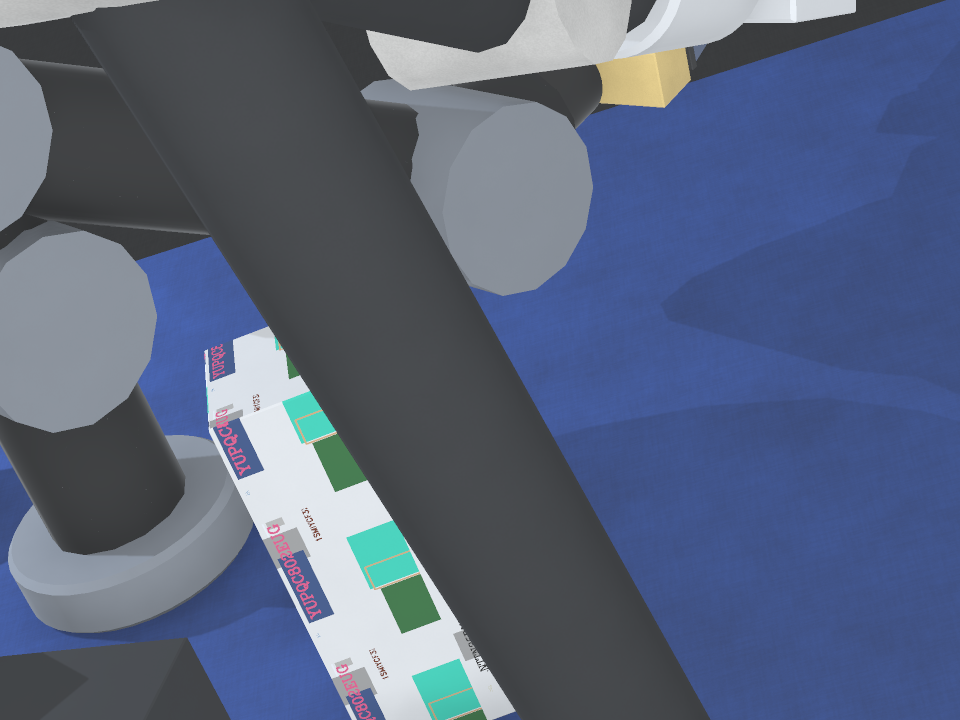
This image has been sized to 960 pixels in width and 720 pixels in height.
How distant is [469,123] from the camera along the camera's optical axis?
4.066 ft

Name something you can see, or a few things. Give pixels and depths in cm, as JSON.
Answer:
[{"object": "box", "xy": [340, 547], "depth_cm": 104.7}]

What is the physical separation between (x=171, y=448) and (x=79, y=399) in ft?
0.453

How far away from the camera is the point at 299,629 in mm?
1219

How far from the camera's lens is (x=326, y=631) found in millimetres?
1068

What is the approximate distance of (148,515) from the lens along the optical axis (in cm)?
127.7

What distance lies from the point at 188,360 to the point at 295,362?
0.851 meters

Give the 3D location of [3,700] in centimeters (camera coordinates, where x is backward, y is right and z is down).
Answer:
(-109.3, -22.1, 15.8)

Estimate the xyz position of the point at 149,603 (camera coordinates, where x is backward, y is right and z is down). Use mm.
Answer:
(-1264, -177, 131)

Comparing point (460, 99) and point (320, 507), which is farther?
point (460, 99)

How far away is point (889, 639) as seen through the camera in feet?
3.470

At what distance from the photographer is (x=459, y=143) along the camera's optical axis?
123.3cm

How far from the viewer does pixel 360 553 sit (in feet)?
3.443

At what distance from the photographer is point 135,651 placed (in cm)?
108.9

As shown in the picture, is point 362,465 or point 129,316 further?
point 129,316

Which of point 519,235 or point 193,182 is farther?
point 519,235

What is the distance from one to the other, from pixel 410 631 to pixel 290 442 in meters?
0.116

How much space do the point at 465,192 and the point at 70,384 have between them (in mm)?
228
